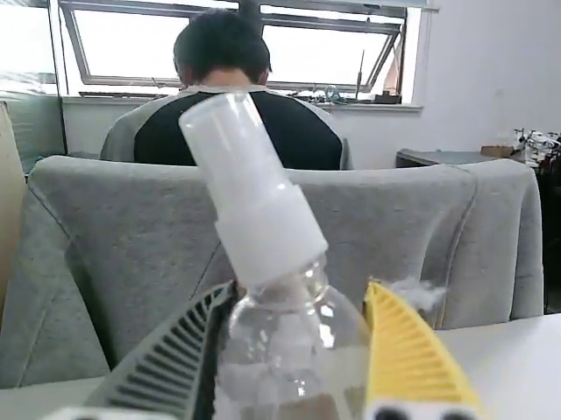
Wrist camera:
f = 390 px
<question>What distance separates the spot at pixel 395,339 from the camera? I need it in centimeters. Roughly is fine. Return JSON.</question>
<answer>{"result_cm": 12}</answer>
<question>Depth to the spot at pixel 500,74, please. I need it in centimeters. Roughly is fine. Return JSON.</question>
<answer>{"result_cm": 223}</answer>
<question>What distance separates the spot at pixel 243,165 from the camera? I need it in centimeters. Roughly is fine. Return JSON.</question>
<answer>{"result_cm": 12}</answer>
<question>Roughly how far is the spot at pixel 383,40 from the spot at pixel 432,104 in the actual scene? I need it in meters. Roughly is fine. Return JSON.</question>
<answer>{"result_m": 0.44}</answer>
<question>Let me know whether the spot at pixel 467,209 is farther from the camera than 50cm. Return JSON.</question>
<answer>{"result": false}</answer>
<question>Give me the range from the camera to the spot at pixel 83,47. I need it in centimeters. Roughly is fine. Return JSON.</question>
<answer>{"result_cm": 196}</answer>
